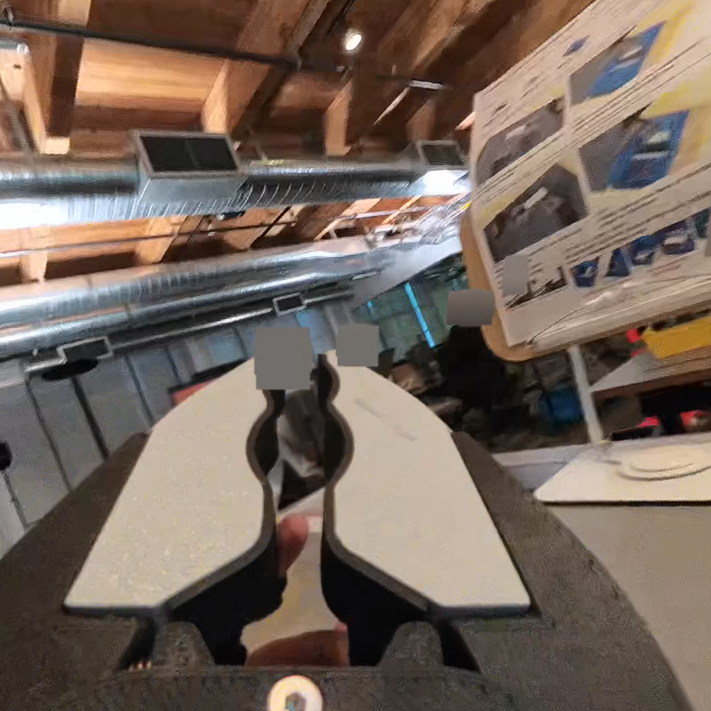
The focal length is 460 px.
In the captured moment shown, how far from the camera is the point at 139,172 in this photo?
2.730m

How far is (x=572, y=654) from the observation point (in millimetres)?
59

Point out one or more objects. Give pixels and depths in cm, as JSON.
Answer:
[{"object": "grey table", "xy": [708, 611], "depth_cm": 28.2}, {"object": "poster board", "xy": [601, 134], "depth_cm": 54.9}, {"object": "white stand", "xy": [690, 468], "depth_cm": 46.1}]

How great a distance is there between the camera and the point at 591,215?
0.551m

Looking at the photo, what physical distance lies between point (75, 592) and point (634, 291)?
1.885 ft

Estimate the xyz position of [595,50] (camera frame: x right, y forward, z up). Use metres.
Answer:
(0.272, 0.601, 0.351)

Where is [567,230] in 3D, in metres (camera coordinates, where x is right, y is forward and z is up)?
(0.236, 0.570, 0.138)

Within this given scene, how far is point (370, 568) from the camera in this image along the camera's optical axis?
6.7 cm

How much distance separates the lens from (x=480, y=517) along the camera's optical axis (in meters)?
0.078

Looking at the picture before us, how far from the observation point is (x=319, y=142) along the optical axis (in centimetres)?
463.7

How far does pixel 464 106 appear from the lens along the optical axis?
4.836 m

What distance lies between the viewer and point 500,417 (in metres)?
5.003
